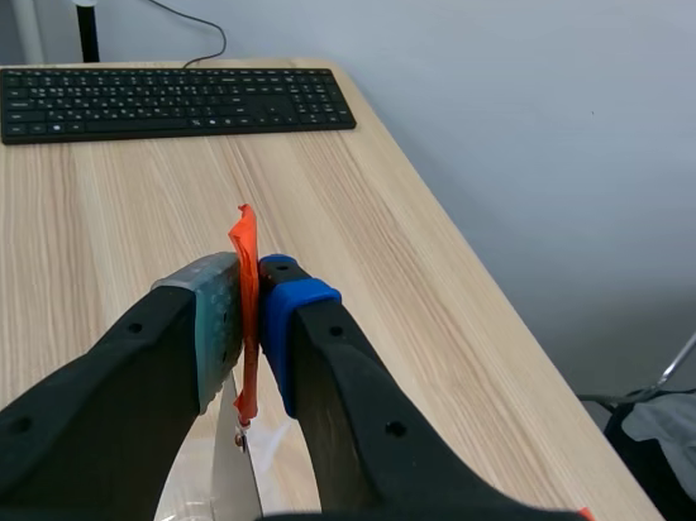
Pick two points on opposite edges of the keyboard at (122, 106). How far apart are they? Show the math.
Real span: about 40.7 cm
Opposite edges: (0, 106), (347, 106)
Span in pixels = 347 - 0 = 347 px
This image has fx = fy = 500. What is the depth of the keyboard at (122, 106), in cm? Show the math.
Distance = focal length * real span / span in pixels = 500 * 40.7 / 347 = 58.6 cm
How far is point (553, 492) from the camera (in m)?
0.404
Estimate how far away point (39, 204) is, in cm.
47.3
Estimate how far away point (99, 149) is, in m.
0.534
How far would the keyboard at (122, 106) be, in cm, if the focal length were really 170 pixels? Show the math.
Distance = focal length * real span / span in pixels = 170 * 40.7 / 347 = 19.9 cm
